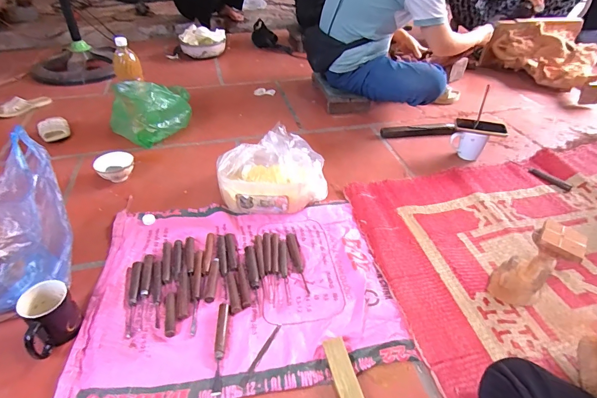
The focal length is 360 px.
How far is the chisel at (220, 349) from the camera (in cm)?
67.7
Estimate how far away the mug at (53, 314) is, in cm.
66.1
